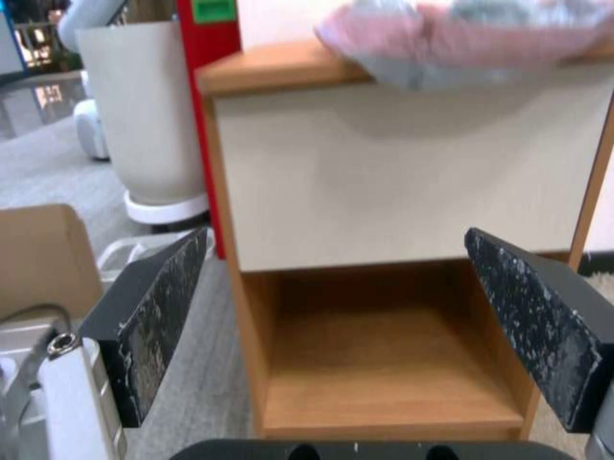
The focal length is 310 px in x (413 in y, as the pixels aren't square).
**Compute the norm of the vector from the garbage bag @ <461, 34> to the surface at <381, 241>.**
161 millimetres.

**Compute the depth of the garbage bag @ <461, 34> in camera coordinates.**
221 millimetres.

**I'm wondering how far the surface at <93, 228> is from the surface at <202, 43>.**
766 millimetres.

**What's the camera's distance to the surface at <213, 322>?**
729 millimetres.

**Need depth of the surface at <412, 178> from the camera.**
304 millimetres.

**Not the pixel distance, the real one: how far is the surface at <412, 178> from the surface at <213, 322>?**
567 millimetres.

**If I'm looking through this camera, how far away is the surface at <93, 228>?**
1145 millimetres.

